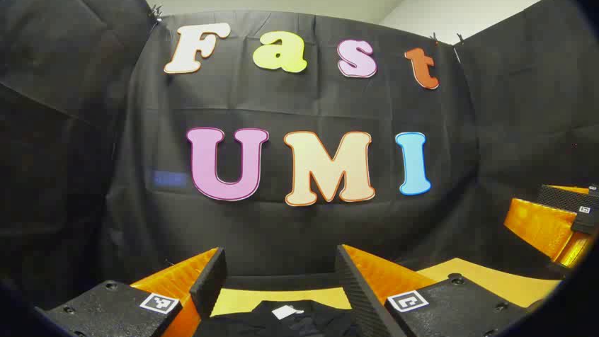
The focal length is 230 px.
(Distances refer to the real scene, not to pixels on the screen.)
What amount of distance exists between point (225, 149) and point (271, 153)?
0.543 feet

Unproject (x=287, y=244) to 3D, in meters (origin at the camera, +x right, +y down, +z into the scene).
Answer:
(-0.040, 0.318, 0.779)

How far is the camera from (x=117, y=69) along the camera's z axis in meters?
0.577

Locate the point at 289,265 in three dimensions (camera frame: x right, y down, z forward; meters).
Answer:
(-0.029, 0.422, 0.780)

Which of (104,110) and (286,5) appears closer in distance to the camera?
(104,110)

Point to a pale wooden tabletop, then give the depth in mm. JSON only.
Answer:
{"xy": [254, 302], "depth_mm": 531}

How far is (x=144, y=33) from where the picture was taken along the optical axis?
0.683m

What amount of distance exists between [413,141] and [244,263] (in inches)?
33.02

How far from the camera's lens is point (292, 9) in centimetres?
176.8

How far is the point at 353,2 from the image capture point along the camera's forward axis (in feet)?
5.260

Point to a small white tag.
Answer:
(286,311)

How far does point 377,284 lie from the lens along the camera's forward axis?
9.9 centimetres

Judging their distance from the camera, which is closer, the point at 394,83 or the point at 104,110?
the point at 104,110

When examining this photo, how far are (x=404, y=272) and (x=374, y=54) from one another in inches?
40.05

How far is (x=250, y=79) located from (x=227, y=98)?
0.398 ft

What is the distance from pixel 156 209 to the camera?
0.738 meters

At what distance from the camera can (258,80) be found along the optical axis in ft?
2.575

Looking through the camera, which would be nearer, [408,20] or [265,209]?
[265,209]

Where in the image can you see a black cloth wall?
[56, 116]

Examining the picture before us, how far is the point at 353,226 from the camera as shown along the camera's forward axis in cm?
80.5
